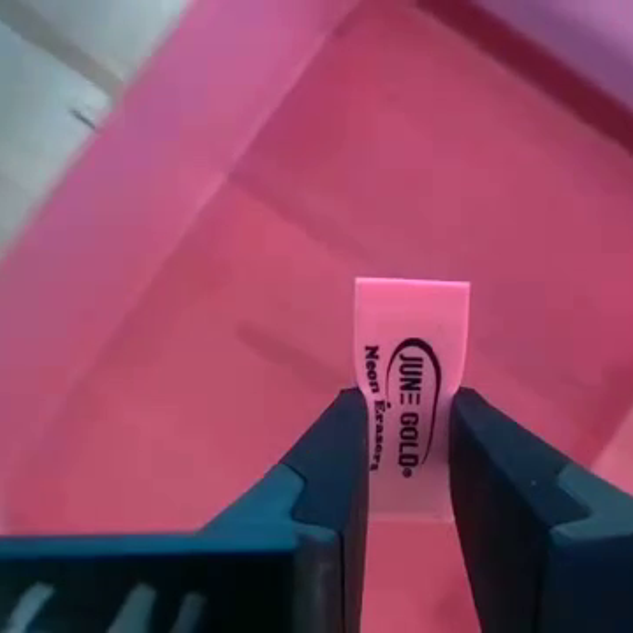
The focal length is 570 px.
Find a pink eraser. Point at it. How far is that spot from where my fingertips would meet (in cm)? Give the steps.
Where the fingertips would meet: at (414, 415), depth ≈ 10.9 cm
Pink eraser: at (412, 313), depth ≈ 10.2 cm
Ahead = object depth - fingertip depth = 10.2 - 10.9 = -0.7 cm
Right of the fingertips ≈ -0.1 cm
Down from the fingertips ≈ -1.9 cm
Distance = sqrt(ahead^2 + right^2 + down^2) = sqrt((-0.7)^2 + (-0.1)^2 + (-1.9)^2) = 2.0 cm
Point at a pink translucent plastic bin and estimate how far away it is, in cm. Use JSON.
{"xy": [345, 139], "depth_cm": 20.3}
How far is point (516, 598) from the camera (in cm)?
7.0
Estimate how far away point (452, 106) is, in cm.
20.5
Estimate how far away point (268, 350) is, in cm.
19.9
